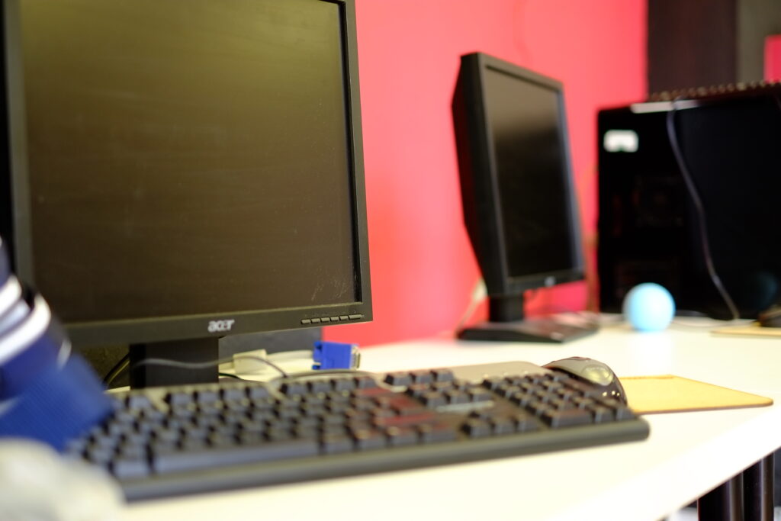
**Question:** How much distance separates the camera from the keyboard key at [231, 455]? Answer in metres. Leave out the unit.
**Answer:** 0.908

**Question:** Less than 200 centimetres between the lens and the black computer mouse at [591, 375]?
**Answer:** Yes.

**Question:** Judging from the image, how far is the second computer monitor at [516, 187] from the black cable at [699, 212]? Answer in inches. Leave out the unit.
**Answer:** 13.9

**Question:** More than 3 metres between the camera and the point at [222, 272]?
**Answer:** No.

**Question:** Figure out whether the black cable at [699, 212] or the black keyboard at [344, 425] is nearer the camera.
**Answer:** black keyboard

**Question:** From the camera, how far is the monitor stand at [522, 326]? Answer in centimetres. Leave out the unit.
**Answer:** 159.7

